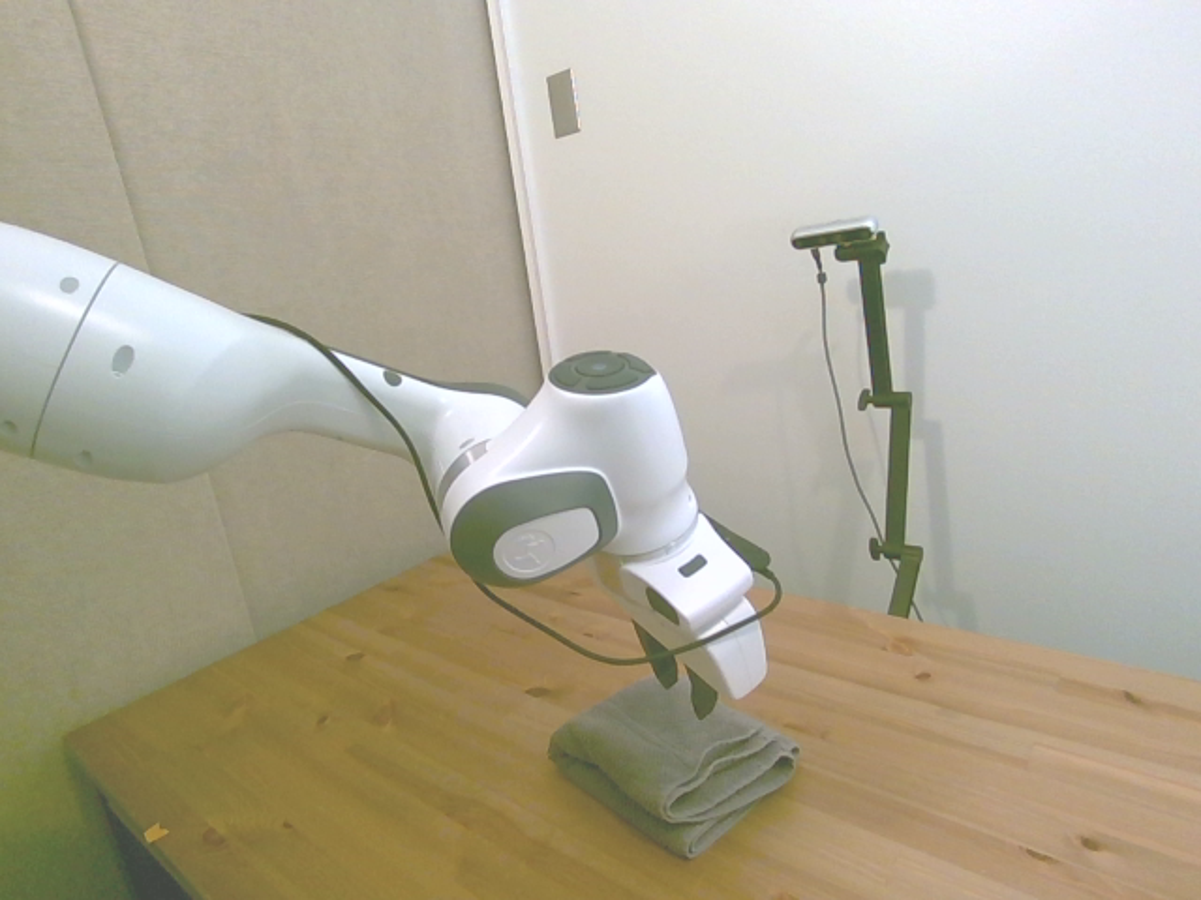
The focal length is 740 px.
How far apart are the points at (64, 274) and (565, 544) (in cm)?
29.7
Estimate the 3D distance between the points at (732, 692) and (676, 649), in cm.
6.6
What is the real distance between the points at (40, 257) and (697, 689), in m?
0.516
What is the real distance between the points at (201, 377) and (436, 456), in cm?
18.0
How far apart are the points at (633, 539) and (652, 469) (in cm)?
5.8
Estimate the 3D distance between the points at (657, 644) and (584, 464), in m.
0.244
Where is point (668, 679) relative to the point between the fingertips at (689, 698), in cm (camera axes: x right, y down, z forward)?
-1.8, -1.6, 0.3
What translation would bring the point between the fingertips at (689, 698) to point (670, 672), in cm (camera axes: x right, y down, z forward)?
-1.7, -2.3, 0.1
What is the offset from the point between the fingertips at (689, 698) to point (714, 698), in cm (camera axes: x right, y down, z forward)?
1.7, -1.0, -2.9
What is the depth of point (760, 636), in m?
0.524
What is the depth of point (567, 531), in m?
0.468
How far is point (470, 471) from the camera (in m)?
0.472
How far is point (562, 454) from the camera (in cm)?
46.6
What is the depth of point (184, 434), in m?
0.372
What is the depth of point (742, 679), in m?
0.525
